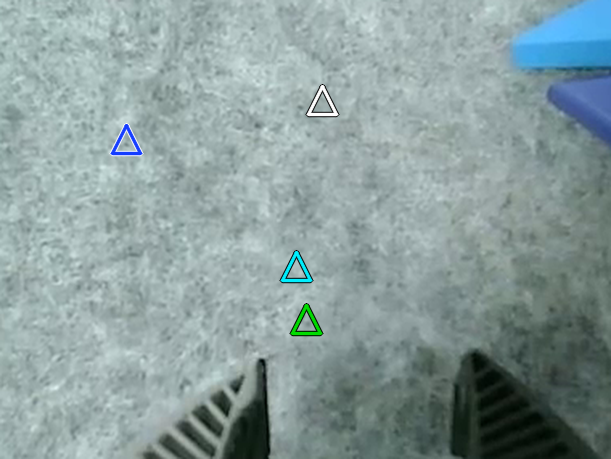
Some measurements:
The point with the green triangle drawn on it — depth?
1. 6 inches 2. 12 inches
1.

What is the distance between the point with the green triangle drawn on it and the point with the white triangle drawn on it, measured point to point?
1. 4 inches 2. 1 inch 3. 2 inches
3.

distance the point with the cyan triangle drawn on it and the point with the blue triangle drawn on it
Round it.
2 inches.

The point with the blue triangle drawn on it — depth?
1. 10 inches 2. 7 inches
2.

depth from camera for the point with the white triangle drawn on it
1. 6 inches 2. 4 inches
1.

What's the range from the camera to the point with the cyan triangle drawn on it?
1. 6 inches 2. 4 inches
1.

